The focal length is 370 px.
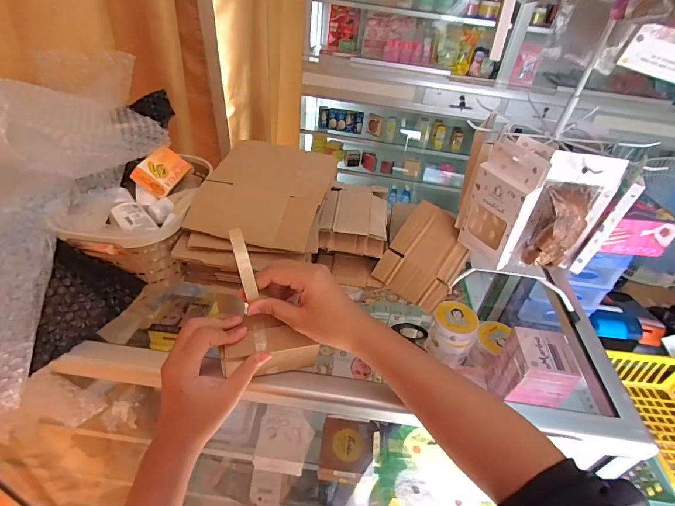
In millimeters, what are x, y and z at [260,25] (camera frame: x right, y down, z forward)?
(-222, -657, 1081)

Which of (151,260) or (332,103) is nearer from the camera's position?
(151,260)

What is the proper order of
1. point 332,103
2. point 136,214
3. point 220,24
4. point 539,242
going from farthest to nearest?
point 332,103, point 220,24, point 136,214, point 539,242

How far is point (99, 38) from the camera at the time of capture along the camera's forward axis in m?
0.660

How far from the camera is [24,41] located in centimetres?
60.4

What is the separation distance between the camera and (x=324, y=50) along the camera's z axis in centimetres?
184.4

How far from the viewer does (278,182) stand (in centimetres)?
50.4

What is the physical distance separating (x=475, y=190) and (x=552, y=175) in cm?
8.1

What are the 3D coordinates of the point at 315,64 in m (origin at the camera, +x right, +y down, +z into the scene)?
(-0.111, -0.957, 1.901)

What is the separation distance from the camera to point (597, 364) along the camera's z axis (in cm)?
46.7

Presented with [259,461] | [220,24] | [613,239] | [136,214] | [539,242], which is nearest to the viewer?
[539,242]

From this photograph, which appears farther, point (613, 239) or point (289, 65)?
point (289, 65)

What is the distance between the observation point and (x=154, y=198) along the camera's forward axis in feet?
1.719

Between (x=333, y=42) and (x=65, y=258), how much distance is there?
6.077 ft

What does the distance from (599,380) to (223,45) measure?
112.5 cm

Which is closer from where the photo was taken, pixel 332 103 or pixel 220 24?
pixel 220 24

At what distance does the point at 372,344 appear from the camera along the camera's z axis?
36.5 cm

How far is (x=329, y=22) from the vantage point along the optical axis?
6.268 ft

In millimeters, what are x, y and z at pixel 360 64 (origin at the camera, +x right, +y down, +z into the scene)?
(103, -864, 1717)

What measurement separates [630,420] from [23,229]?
70.0 cm

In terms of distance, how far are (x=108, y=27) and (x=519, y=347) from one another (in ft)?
2.844

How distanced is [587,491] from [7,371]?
53.8cm

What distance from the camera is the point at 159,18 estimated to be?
0.710 metres
